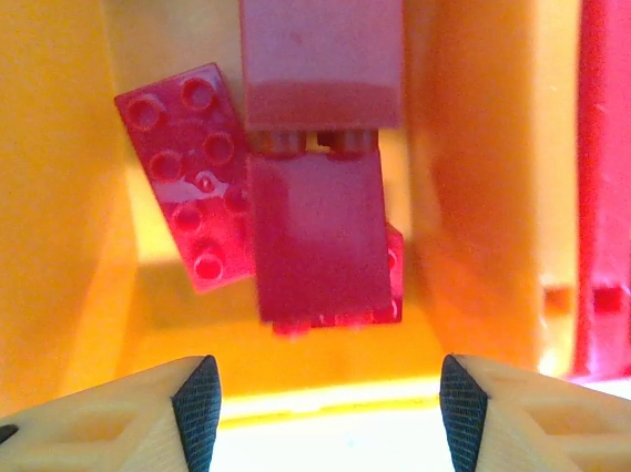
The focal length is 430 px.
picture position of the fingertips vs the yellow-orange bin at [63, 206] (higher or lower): lower
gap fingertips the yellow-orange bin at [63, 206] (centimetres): 8
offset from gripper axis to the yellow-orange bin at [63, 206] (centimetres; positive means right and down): [-7, -3]
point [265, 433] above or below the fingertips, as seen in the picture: below
